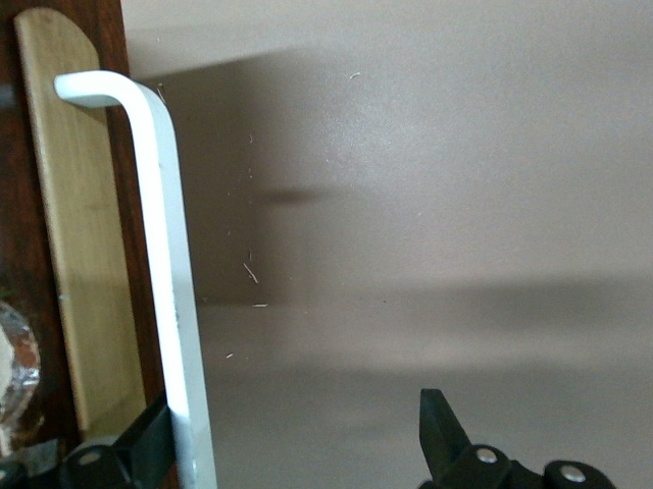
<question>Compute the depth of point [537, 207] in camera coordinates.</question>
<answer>23.3 centimeters</answer>
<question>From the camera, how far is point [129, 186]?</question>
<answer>15.7 centimeters</answer>
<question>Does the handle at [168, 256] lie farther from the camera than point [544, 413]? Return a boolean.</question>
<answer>false</answer>
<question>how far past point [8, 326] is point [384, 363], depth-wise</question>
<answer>14.8 centimeters</answer>
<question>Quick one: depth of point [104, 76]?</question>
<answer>12.6 centimeters</answer>
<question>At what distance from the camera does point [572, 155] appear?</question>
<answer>22.6 centimeters</answer>
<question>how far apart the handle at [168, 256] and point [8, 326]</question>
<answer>5.1 centimeters</answer>
